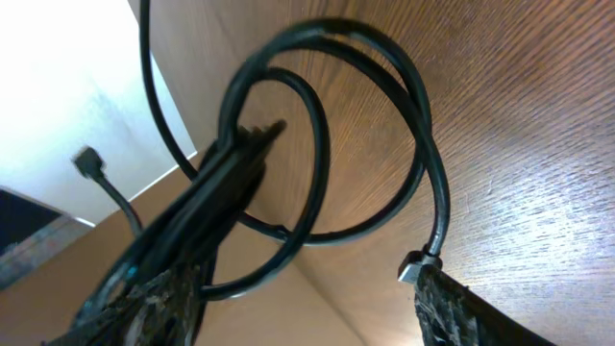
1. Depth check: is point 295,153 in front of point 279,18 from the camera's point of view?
no
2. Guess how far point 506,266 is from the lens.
19.7 cm
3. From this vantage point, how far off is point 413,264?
11.3 cm
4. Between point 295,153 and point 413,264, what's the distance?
25.0 cm
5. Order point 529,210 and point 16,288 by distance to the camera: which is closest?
point 529,210
